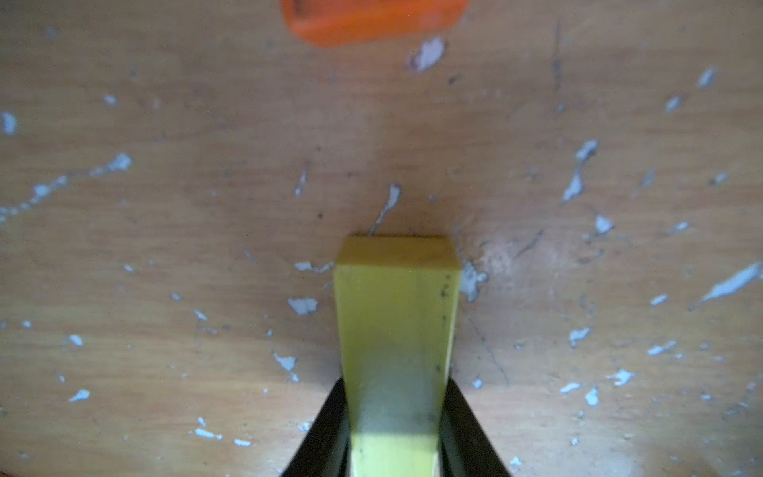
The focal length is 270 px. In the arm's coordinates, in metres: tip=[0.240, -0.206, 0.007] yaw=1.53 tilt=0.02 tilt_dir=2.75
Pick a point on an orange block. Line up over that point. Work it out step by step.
Orange block: pixel (327, 22)
Spot straight below the gripper: (390, 392)
Error right in the image: about -0.011 m
Error up in the image: about 0.101 m
Image right, in the arm's axes = (cos(yaw), sin(yaw)) = (cos(1.53), sin(1.53)) = (0.041, 0.999)
Image up, in the arm's axes = (-sin(yaw), cos(yaw)) = (-0.999, 0.041)
Move = error right * image right + error up * image up = -0.011 * (0.041, 0.999) + 0.101 * (-0.999, 0.041) = (-0.101, -0.007) m
Target = tip + move = (0.240, -0.206) + (-0.101, -0.007) = (0.139, -0.213) m
Distance to move = sqrt((-0.101)^2 + (-0.007)^2) = 0.101 m
Lined up to begin with (within 0.02 m)? 0.101 >= 0.02, so no
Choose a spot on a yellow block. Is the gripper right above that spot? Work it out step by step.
Yellow block: pixel (388, 335)
Spot straight below the gripper: (390, 392)
Error right in the image: about -0.001 m
Error up in the image: about 0.037 m
Image right, in the arm's axes = (cos(yaw), sin(yaw)) = (cos(1.53), sin(1.53)) = (0.041, 0.999)
Image up, in the arm's axes = (-sin(yaw), cos(yaw)) = (-0.999, 0.041)
Move = error right * image right + error up * image up = -0.001 * (0.041, 0.999) + 0.037 * (-0.999, 0.041) = (-0.037, 0.001) m
Target = tip + move = (0.240, -0.206) + (-0.037, 0.001) = (0.203, -0.205) m
Distance to move = sqrt((-0.037)^2 + 0.001^2) = 0.037 m
Lined up (within 0.02 m)? 0.037 >= 0.02, so no
